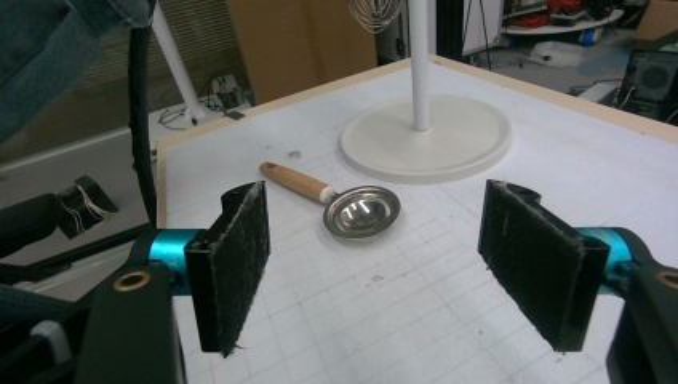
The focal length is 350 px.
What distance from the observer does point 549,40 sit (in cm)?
241.9

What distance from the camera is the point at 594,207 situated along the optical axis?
0.295 m

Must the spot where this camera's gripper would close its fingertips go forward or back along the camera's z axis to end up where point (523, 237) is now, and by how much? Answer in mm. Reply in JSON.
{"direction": "back", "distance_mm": 31}

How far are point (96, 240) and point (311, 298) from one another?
1545 mm

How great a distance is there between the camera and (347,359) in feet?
0.741

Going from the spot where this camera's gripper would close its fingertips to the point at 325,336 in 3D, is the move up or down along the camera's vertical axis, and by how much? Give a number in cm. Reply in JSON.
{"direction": "down", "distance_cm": 9.3}

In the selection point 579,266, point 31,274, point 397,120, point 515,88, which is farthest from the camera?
point 31,274

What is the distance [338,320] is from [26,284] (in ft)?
5.340

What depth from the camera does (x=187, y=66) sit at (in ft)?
7.905

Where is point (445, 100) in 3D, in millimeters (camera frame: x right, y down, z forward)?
(151, -130, 490)

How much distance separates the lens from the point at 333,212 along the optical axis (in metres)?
0.333

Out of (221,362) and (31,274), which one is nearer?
(221,362)

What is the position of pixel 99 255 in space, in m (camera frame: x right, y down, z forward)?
(-0.964, 0.255, 1.392)

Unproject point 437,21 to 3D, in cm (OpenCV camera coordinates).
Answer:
(40.7, -70.1, 142.2)

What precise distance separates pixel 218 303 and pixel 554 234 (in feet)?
0.232

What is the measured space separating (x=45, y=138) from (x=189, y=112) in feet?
3.477

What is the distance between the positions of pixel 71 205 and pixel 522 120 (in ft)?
5.915

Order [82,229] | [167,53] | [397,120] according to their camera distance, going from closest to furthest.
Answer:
[397,120] → [82,229] → [167,53]

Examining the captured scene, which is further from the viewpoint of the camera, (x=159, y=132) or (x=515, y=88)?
(x=159, y=132)

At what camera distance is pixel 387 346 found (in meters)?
0.228

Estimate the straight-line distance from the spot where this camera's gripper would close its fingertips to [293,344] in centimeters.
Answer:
16.7

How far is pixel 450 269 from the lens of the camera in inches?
10.59

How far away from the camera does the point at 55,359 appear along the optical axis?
0.062 m

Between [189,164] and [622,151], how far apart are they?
0.525 metres

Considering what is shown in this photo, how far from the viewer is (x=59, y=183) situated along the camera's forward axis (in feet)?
6.644

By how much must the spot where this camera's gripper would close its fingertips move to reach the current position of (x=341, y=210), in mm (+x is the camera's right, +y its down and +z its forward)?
(-6, 9, 222)

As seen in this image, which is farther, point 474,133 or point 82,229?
point 82,229
